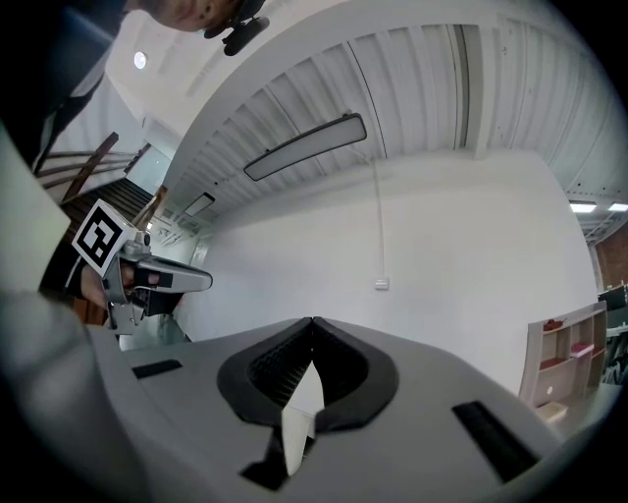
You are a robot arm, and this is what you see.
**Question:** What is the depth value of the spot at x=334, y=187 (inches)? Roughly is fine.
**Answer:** ~59 inches.

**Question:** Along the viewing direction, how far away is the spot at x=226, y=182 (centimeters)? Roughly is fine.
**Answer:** ~201 centimeters.

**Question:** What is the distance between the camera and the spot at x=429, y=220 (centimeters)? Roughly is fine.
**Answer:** ~89 centimeters.

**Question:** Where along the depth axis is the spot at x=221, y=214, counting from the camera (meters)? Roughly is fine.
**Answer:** ~3.00 meters.

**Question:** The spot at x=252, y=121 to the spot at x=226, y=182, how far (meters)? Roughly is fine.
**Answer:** ~1.18 meters.

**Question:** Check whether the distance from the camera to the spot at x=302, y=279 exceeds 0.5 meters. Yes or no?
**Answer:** Yes.

